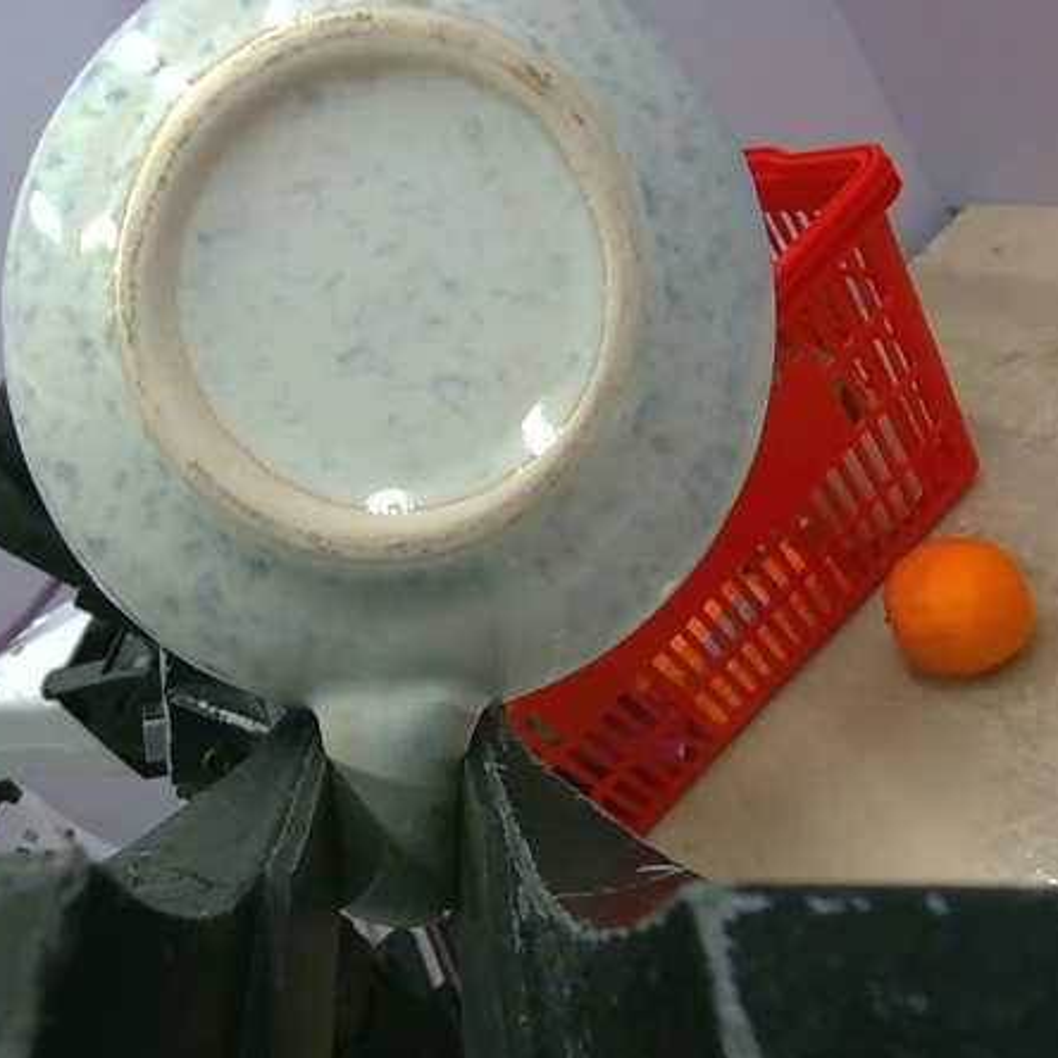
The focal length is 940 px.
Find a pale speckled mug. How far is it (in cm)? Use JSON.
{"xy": [391, 291], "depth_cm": 9.4}
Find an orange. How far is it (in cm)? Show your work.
Position in the image: (956, 596)
Endpoints: (937, 541), (981, 672)
Apparent size = √((981 - 937)² + (672 - 541)²) = 138 px
Real size ≈ 7.5 cm
Depth = focal length · real size / apparent size = 940 · 7.5 / 138 = 51.1 cm
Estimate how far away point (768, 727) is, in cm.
61.4
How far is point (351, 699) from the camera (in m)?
0.108
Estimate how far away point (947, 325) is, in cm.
72.6
